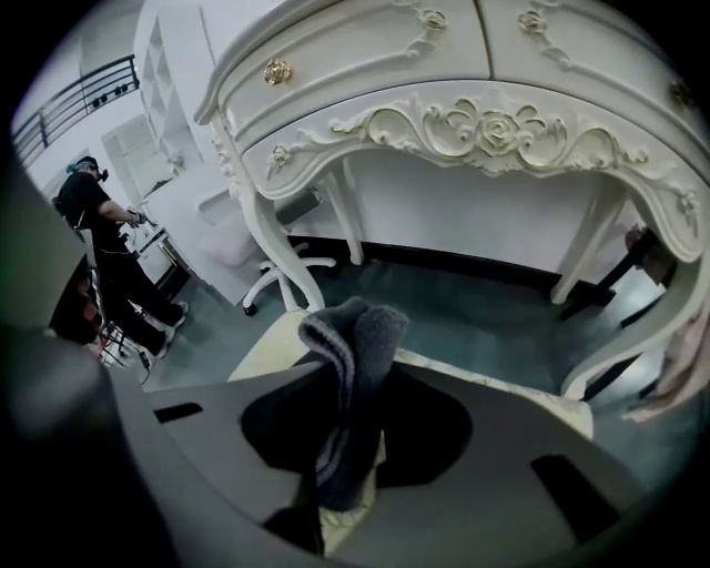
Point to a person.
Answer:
[94,221]

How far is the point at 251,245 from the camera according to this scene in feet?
1.52

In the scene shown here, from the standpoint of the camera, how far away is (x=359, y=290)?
79.0 cm

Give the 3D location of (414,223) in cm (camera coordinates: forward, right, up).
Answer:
(65.1, 23.0, 23.5)

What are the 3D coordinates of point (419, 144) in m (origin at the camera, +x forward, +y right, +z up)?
(0.133, 0.061, 0.134)

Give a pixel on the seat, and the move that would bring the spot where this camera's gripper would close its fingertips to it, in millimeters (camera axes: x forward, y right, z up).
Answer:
(267, 340), offset (54, -90, -11)

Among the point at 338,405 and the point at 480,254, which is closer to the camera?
the point at 338,405

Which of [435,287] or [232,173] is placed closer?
[232,173]

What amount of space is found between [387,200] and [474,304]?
0.54 metres

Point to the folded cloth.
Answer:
[356,333]

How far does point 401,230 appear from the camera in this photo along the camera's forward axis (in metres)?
0.70

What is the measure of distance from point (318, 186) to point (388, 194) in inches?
11.48

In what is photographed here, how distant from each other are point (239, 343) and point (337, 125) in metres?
0.96

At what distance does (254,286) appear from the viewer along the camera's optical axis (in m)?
0.79

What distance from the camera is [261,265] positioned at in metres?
0.98

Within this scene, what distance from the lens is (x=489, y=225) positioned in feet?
1.63

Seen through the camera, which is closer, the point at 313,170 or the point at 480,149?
the point at 480,149

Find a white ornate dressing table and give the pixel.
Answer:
[477, 123]

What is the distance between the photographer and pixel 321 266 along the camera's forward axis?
3.196 feet

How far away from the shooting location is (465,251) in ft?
2.03

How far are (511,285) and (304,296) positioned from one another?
0.97 metres
